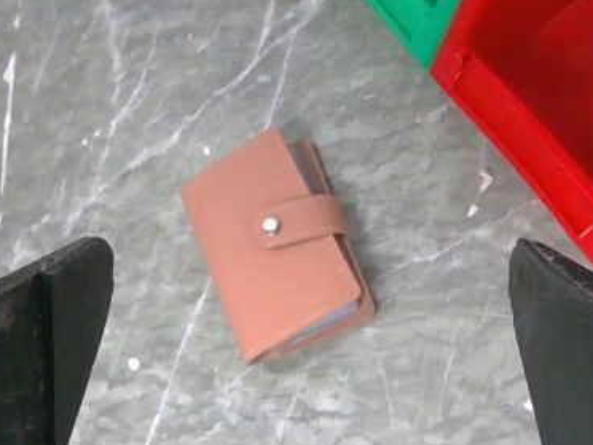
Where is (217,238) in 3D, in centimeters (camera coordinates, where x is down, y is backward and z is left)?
(0.8, -37.7, 4.2)

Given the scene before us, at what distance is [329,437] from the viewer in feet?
1.182

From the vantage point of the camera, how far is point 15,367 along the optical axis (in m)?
0.110

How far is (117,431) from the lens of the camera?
0.416 m

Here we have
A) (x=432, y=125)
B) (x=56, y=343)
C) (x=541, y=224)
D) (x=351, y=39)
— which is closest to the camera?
(x=56, y=343)

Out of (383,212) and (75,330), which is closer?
(75,330)

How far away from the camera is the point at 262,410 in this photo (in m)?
0.378

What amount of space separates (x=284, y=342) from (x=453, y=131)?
138 mm

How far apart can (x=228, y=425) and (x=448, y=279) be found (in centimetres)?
14.4

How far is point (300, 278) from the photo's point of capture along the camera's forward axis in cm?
35.3

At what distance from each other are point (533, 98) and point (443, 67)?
0.052m

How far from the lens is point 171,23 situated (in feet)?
1.426

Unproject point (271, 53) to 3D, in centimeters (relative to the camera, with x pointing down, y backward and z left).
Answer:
(-9.9, -40.1, 1.4)

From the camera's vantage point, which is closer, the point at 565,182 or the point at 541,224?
the point at 565,182

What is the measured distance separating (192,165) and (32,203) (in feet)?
0.407

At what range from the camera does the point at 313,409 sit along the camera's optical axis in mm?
365

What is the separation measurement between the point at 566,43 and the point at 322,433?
231 mm

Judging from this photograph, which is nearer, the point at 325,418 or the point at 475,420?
the point at 475,420

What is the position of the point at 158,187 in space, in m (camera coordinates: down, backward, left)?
(-0.022, -0.423, 0.083)

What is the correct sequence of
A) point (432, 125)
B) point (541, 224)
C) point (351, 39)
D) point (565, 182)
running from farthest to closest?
point (351, 39) → point (432, 125) → point (541, 224) → point (565, 182)

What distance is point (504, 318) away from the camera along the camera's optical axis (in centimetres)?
32.9

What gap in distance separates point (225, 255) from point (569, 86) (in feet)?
0.640

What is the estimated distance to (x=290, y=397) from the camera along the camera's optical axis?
371 millimetres
